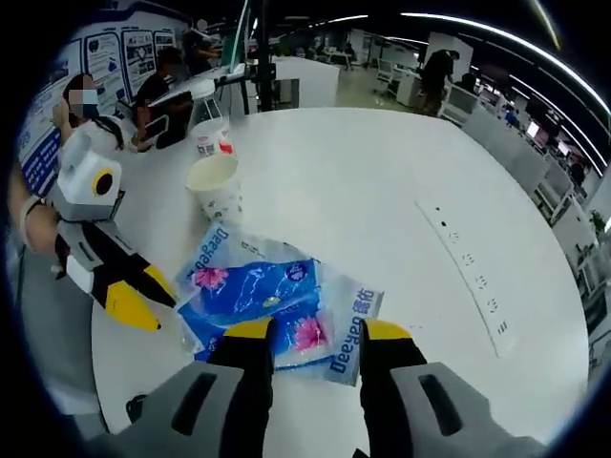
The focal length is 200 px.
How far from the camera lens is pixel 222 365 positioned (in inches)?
2.43

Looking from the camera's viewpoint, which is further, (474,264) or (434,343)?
(474,264)

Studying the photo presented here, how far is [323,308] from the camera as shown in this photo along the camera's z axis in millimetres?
188

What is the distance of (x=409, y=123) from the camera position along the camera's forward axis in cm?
55.1

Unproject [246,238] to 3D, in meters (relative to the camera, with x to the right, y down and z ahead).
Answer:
(-0.082, 0.007, 0.231)

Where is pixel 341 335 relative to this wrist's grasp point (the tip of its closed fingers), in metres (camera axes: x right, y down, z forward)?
(0.013, 0.041, 0.042)

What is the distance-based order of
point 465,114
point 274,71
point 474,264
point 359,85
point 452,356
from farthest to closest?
point 359,85
point 465,114
point 274,71
point 474,264
point 452,356

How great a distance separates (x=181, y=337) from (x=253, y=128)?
1.551 feet

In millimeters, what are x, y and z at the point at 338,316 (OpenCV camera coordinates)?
(22, 82, 183)

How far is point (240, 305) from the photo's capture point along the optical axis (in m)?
0.18

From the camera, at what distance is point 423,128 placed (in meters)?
0.55

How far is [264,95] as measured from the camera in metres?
0.55

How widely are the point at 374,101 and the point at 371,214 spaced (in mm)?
3704

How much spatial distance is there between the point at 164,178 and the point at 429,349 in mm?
523

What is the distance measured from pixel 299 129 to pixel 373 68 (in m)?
5.46

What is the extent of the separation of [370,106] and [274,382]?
11.640ft

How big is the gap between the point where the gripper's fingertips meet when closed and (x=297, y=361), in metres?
0.07

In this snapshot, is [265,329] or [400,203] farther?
[400,203]

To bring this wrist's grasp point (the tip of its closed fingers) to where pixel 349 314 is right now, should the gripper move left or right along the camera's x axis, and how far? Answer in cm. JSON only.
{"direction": "right", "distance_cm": 2.2}

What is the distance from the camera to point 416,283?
0.723ft

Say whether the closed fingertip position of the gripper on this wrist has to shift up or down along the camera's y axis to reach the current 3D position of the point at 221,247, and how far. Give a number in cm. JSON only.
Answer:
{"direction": "up", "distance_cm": 3.7}

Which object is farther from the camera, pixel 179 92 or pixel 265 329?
pixel 179 92

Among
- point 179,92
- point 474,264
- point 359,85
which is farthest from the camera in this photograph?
point 359,85

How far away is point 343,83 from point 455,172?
4.56 metres

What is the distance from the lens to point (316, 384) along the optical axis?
15.1 centimetres

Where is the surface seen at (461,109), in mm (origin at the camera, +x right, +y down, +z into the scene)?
(1860, -1566, 1693)

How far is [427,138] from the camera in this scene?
493mm
